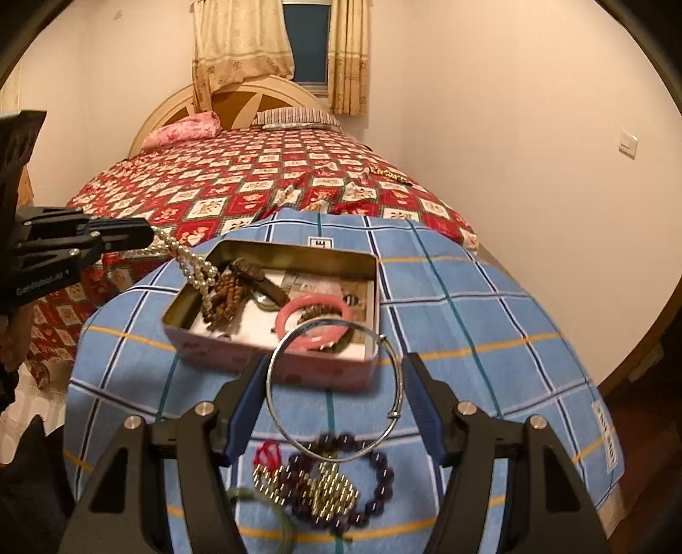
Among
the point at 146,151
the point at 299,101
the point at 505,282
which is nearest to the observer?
the point at 505,282

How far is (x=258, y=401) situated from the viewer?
3.73 inches

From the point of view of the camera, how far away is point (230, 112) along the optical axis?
5.471 feet

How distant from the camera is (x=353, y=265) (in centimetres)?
30.9

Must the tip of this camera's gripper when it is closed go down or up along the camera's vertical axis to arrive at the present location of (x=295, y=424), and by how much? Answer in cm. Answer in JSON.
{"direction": "down", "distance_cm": 7.1}

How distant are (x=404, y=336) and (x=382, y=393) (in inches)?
2.81

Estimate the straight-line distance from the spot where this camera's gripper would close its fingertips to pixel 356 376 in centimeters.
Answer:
7.9

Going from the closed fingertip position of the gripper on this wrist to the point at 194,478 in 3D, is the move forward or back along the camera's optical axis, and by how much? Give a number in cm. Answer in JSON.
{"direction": "back", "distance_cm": 8.4}

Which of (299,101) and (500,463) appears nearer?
(500,463)

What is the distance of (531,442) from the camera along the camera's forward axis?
5.1 cm

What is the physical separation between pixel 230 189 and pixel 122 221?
0.470 m

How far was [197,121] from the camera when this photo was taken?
144.9 cm

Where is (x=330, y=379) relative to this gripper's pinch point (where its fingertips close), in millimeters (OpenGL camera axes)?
(-3, -36, -76)

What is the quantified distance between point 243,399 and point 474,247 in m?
0.598

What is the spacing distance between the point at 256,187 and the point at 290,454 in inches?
21.71

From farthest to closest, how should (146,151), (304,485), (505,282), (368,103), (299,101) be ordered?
(368,103), (299,101), (146,151), (505,282), (304,485)

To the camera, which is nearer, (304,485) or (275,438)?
(304,485)

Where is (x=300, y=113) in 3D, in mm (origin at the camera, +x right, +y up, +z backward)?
(-238, 1301, -1585)

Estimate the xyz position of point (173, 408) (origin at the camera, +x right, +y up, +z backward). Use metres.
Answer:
(-0.141, -0.104, -0.184)

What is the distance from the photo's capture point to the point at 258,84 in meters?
1.565

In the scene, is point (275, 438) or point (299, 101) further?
point (299, 101)

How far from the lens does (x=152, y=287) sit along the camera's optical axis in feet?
0.938

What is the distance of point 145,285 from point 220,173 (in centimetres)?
57.4

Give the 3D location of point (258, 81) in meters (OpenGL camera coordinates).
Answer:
(-0.603, 1.700, -1.549)

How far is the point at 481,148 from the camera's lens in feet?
4.008

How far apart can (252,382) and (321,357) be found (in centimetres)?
10.0

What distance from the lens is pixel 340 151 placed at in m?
0.981
